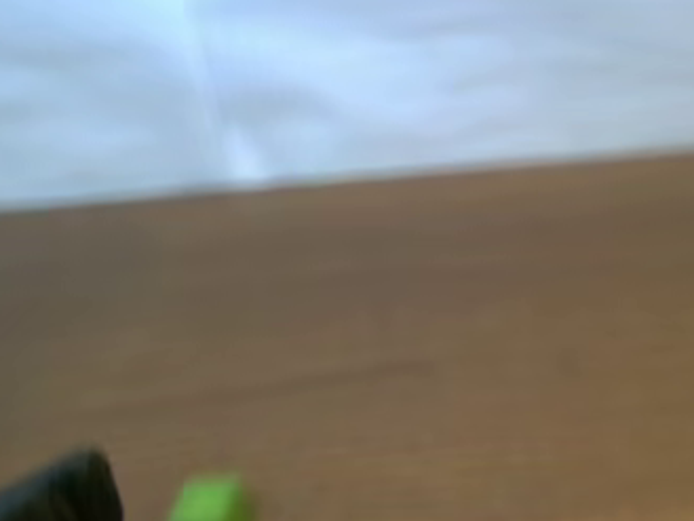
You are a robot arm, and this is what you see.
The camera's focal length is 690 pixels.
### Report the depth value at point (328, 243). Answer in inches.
22.0 inches

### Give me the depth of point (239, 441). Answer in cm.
39.2 centimetres

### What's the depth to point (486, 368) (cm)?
40.1 centimetres

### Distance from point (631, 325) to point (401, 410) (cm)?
15.2 centimetres

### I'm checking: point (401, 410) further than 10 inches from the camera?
Yes

